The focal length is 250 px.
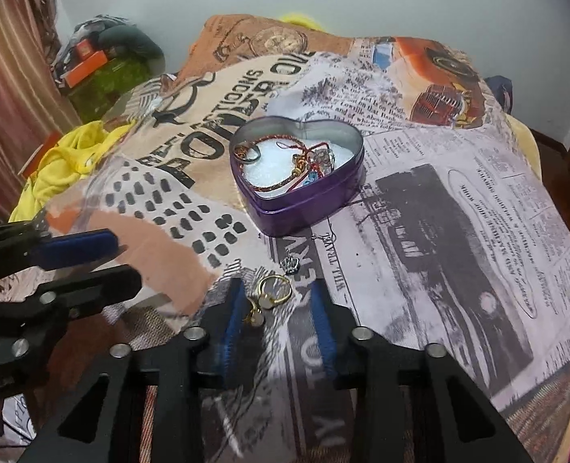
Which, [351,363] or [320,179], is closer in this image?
[351,363]

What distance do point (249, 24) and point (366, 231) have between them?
0.601 meters

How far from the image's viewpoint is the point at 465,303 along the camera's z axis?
10.9cm

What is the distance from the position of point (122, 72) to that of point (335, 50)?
1.381 metres

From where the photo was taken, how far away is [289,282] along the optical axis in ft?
0.458

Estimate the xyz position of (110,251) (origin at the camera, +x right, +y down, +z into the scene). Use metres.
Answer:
(-0.103, 0.012, 0.122)

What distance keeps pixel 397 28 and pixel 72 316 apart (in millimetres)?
1485

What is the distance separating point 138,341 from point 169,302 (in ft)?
0.097

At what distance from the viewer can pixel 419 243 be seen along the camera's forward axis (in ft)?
0.455

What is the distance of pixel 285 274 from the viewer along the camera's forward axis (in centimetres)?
14.3

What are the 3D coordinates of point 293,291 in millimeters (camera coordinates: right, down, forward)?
(5, 33, 136)

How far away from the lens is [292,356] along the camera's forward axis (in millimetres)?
112

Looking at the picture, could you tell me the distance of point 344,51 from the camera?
0.486m

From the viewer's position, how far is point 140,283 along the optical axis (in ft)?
0.343

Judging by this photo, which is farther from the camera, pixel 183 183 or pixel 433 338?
pixel 183 183

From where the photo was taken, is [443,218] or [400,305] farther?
[443,218]

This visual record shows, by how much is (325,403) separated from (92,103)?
5.899 feet

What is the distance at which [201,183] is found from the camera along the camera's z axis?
0.193 metres

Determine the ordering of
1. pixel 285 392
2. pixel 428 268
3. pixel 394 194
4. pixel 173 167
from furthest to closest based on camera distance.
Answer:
pixel 173 167
pixel 394 194
pixel 428 268
pixel 285 392

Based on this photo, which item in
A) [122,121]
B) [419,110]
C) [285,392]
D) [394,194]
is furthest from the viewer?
[122,121]

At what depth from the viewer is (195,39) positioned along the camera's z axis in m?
1.108

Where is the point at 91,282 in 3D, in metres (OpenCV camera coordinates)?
(-0.083, 0.023, 0.083)

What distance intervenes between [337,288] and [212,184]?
0.423ft
